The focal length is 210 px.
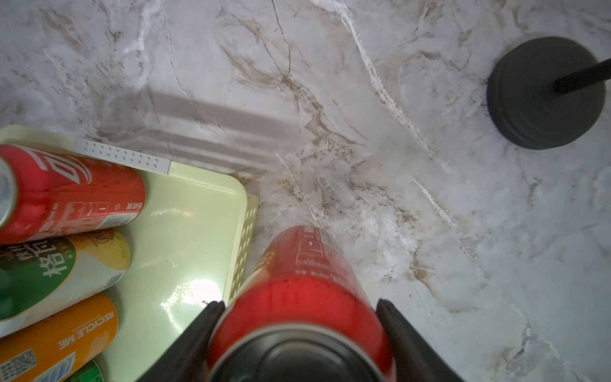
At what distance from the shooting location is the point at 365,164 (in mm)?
244

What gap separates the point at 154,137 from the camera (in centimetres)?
25.0

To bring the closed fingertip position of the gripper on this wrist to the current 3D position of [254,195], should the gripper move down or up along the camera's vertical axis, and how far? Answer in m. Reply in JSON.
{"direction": "up", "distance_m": 0.045}

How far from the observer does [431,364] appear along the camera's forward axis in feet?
0.202

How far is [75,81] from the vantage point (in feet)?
0.832

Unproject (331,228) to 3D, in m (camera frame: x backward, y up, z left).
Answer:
(-0.244, -0.040, -0.034)

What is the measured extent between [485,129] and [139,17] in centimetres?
41.7

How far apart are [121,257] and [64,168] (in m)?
0.106

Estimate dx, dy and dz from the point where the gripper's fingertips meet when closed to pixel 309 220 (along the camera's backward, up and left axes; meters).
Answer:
(-0.149, 0.019, -0.009)

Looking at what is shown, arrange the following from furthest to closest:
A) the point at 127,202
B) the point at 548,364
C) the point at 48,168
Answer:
1. the point at 548,364
2. the point at 127,202
3. the point at 48,168

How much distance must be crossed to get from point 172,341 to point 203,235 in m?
0.118

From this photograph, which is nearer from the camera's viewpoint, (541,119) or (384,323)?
(384,323)

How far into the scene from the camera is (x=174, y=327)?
243mm

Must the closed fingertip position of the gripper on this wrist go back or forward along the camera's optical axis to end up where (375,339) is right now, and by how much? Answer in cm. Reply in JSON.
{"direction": "back", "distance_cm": 2.6}

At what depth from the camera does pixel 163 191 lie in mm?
245

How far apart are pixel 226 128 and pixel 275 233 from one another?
126 mm

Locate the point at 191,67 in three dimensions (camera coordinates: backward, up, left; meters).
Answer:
(-0.250, 0.133, 0.127)

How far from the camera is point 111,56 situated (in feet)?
0.830

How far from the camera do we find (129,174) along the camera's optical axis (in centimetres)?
22.2

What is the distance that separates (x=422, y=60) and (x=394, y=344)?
10.72 inches

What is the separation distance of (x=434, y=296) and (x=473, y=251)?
6.4 cm

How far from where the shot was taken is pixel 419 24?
24.3 cm

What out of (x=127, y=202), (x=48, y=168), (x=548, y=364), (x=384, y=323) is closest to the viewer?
(x=384, y=323)

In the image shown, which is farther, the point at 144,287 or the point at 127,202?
the point at 144,287

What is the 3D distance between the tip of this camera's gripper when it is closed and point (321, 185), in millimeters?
161

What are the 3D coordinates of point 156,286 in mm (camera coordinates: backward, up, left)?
(-245, -102, 165)
